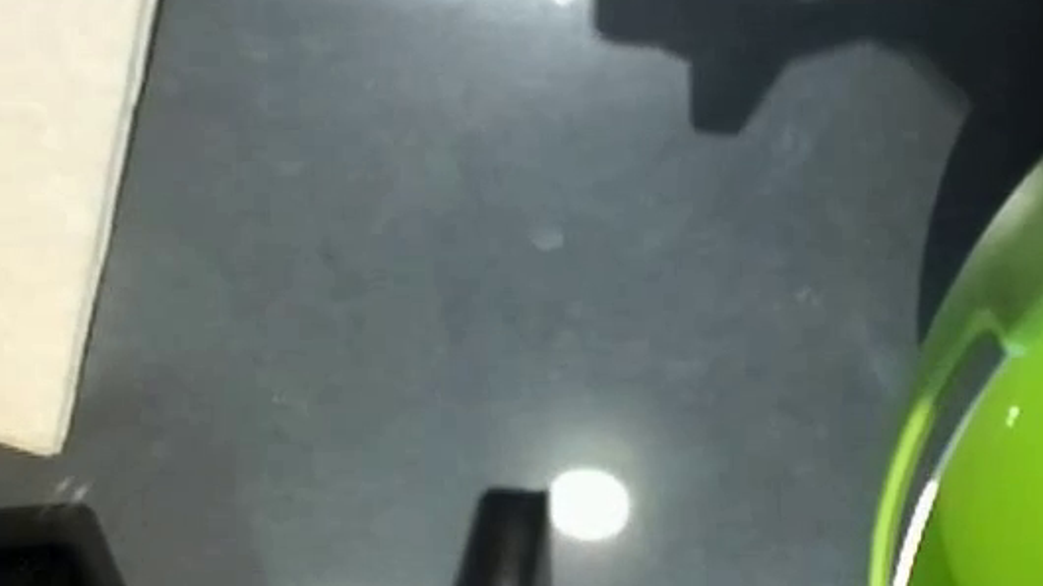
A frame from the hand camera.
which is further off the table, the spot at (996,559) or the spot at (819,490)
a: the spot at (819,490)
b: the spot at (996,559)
b

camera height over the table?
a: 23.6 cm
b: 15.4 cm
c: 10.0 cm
a

